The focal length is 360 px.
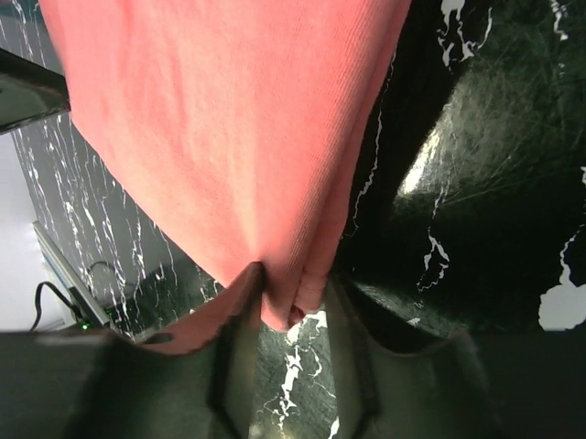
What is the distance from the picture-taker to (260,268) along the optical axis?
0.454ft

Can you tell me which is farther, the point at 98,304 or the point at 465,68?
the point at 98,304

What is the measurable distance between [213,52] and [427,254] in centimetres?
11.1

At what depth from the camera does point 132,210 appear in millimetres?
301

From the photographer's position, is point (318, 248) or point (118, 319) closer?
point (318, 248)

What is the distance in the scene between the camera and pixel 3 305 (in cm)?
76.2

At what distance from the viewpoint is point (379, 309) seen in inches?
3.75

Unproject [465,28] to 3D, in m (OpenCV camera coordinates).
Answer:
(0.043, -0.050, 0.091)

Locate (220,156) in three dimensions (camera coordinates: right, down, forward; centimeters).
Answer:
(-3.4, -2.9, 15.9)

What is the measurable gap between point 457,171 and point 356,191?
1.48 inches

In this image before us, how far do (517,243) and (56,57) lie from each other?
37.9 cm

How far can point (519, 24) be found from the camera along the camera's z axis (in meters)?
0.083

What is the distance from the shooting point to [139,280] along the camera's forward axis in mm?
348

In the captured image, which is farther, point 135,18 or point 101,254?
point 101,254

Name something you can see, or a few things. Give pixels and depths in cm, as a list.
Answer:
- shirt (230, 128): 14.8 cm

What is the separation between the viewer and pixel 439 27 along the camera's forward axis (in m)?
0.095

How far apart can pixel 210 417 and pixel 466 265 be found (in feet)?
0.284

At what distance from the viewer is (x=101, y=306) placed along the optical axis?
519 millimetres
